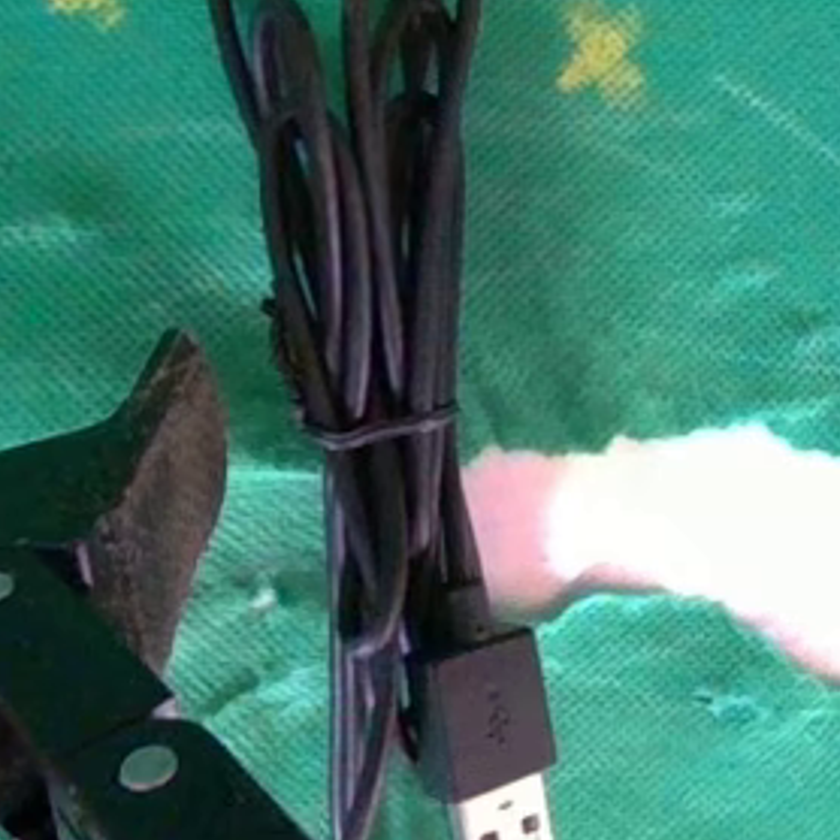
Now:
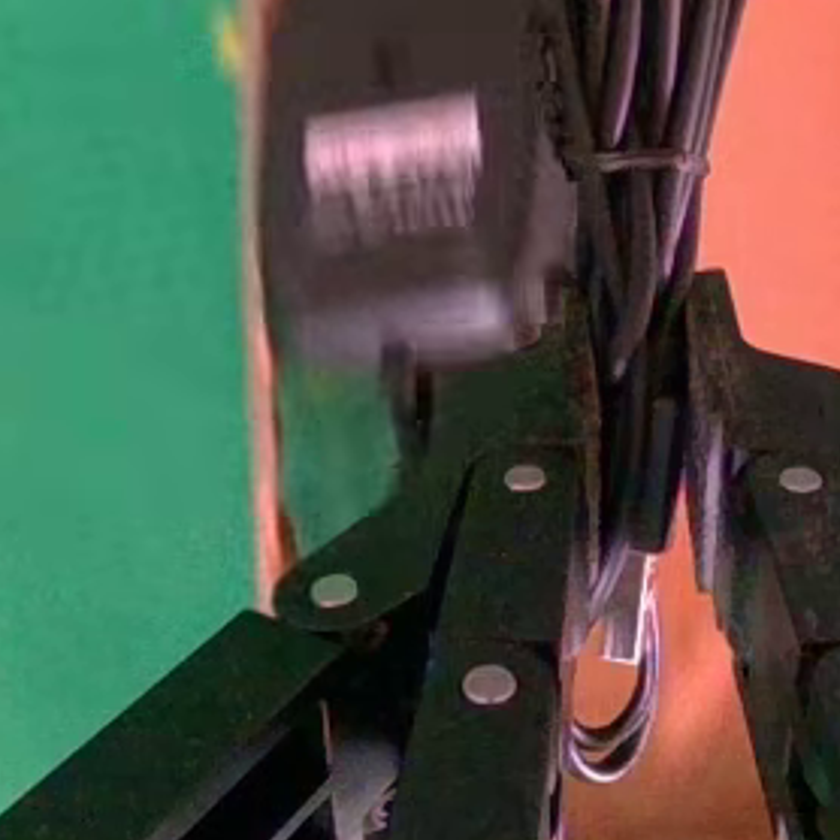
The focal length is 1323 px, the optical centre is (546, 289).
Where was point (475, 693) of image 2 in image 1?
on the gripper
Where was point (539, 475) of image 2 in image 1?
on the gripper
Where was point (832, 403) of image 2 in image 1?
on the gripper
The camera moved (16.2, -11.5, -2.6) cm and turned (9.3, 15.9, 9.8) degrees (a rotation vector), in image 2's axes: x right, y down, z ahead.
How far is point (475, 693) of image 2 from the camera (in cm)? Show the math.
Match in image 1: it moves with the camera, so can't triangulate
Estimated depth ~ 8.5 cm
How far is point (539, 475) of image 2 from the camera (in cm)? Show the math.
Match in image 1: it moves with the camera, so can't triangulate
Estimated depth ~ 11.1 cm
